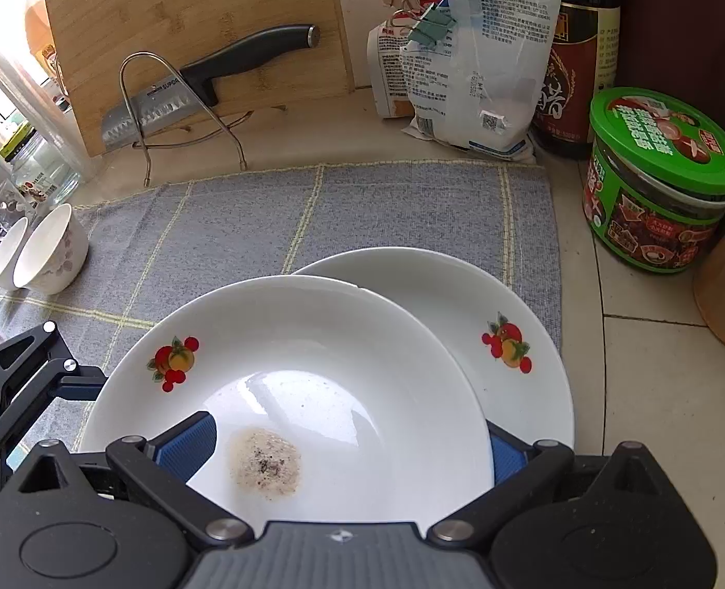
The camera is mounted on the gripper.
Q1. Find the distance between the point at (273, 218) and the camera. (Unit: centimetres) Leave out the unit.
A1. 28.8

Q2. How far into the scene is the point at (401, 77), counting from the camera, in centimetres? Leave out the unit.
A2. 28.2

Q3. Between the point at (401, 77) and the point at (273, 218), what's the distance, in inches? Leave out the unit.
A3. 6.2

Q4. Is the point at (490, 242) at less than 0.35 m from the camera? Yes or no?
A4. yes

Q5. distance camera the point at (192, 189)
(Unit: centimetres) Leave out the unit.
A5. 34.4

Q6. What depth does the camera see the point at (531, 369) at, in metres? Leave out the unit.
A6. 0.156

